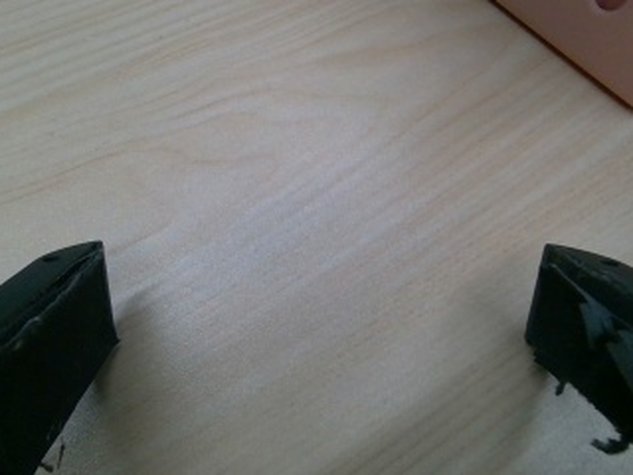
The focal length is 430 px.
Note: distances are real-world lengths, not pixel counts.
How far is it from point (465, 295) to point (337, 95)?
72 mm

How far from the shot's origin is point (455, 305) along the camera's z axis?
0.362 ft

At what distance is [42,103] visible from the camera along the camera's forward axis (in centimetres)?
12.7

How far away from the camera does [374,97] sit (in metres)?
0.138

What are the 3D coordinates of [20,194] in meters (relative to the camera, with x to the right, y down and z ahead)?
(-0.083, -0.012, 0.113)

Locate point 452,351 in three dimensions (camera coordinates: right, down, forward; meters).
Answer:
(0.032, 0.027, 0.105)

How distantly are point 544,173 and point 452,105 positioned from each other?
0.034 metres

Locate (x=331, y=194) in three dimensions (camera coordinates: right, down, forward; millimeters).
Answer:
(4, -12, 121)

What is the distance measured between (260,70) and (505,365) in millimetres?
112

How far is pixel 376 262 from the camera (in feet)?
0.373

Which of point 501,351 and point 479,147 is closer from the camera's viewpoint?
point 501,351

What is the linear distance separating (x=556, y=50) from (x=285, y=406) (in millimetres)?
148

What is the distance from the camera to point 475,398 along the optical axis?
3.97 inches

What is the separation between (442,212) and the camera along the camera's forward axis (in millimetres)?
122

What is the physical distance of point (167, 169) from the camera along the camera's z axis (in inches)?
4.74

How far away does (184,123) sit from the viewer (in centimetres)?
12.8

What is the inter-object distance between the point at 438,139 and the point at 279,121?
4.8 centimetres

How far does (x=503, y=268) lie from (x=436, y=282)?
0.019 m

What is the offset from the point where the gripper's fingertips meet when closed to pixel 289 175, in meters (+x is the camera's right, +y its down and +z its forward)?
(-0.009, -0.024, 0.010)

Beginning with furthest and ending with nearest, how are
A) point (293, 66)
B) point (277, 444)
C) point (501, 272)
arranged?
point (293, 66), point (501, 272), point (277, 444)

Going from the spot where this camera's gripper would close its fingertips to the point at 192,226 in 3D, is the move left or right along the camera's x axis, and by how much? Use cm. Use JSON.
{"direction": "left", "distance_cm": 3.4}

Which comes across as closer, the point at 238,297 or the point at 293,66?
the point at 238,297

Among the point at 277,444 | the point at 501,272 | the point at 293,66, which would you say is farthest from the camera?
the point at 293,66

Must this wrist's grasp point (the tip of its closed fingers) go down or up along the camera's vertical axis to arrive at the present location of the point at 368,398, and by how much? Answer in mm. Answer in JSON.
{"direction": "down", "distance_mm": 30}

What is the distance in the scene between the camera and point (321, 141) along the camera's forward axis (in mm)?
129

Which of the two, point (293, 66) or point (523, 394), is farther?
point (293, 66)

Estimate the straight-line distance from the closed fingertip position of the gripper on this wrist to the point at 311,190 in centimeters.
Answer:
2.1
